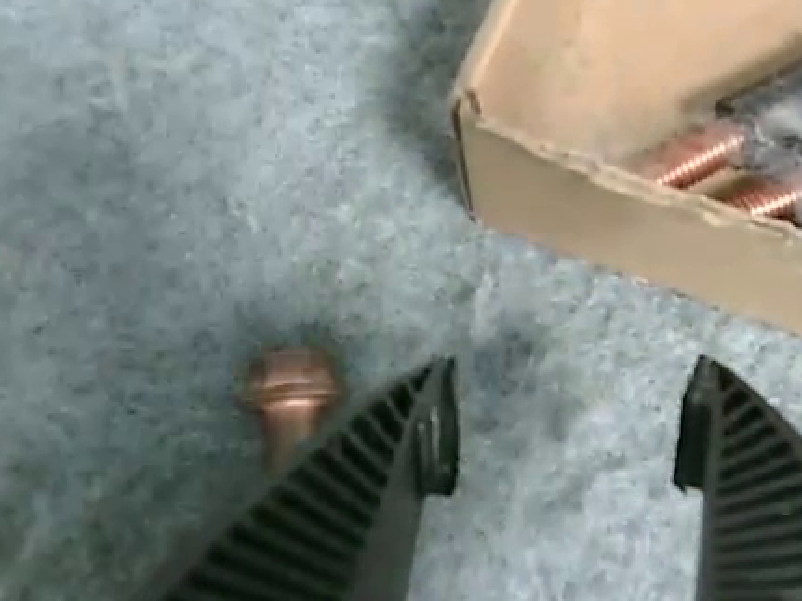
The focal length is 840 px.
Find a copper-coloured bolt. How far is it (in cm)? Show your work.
Position in the image: (294, 389)
Edges: (262, 415), (342, 390)
Apparent size = sqrt((342 - 262)^2 + (415 - 390)^2) = 84 px
Physical size: about 1.5 cm
Distance = focal length * physical size / apparent size = 840 * 1.5 / 84 = 15.0 cm
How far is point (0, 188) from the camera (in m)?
0.180
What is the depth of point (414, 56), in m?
0.196
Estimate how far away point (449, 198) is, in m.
0.182
